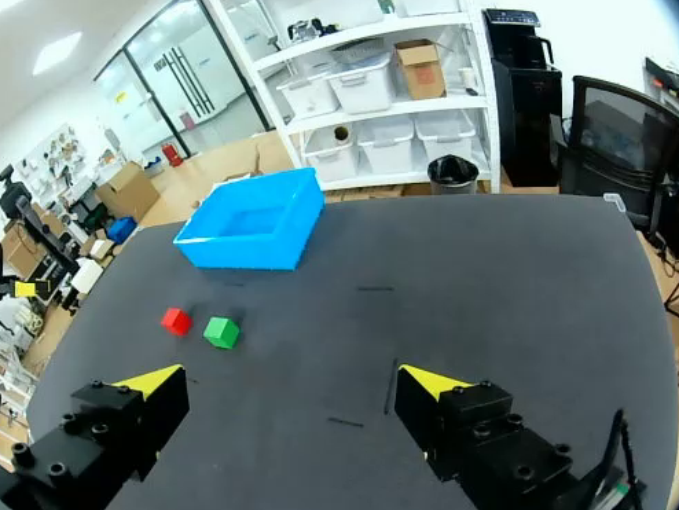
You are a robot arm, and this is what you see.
Operator: The surface at (x=479, y=50) and the surface at (x=210, y=413): which one is nearer to the camera? Return JSON.
Robot: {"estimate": "surface at (x=210, y=413)"}
Operator: In this image, which is closer: the surface at (x=98, y=242) or the surface at (x=114, y=117)? Return JSON.
Robot: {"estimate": "surface at (x=98, y=242)"}
Operator: Compared with the surface at (x=474, y=400), is the surface at (x=524, y=406) closer to the camera? Return JSON.
Robot: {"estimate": false}
Operator: How far does the surface at (x=228, y=57) lie from the point of view of this shot in inches? Return JSON.
Robot: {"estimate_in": 106.3}
